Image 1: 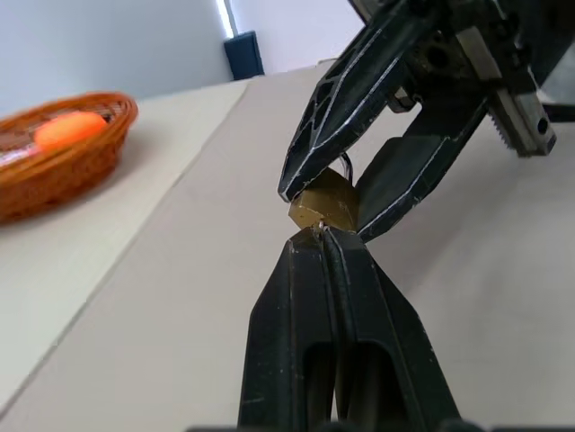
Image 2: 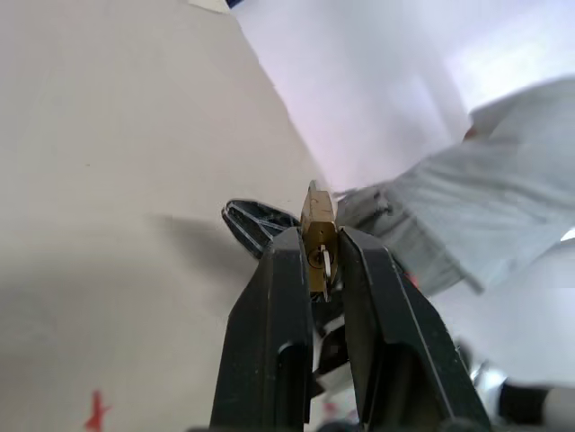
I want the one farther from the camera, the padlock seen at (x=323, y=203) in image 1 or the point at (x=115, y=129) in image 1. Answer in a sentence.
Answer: When the padlock seen at (x=323, y=203) in image 1 and the point at (x=115, y=129) in image 1 are compared by camera distance, the farther is the point at (x=115, y=129) in image 1.
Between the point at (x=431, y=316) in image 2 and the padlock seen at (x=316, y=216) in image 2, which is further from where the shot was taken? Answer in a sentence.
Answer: Of the padlock seen at (x=316, y=216) in image 2 and the point at (x=431, y=316) in image 2, the one sitting further away is the padlock seen at (x=316, y=216) in image 2.
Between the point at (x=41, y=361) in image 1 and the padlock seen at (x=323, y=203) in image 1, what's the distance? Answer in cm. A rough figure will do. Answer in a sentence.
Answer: The 3D distance between the point at (x=41, y=361) in image 1 and the padlock seen at (x=323, y=203) in image 1 comes to 24 centimetres.
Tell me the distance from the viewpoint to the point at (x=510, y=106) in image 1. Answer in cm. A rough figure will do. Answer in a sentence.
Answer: From where the picture was taken, the point at (x=510, y=106) in image 1 is about 12 centimetres away.
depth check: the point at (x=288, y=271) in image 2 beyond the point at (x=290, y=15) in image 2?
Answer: Nope
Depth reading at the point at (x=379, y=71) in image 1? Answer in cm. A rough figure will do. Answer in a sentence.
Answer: The point at (x=379, y=71) in image 1 lies at roughly 10 centimetres from the camera.
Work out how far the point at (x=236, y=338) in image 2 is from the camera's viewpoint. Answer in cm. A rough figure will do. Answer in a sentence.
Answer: The camera sees the point at (x=236, y=338) in image 2 at a depth of 6 centimetres.
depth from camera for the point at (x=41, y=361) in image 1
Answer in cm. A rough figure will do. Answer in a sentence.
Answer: From where the picture was taken, the point at (x=41, y=361) in image 1 is about 24 centimetres away.
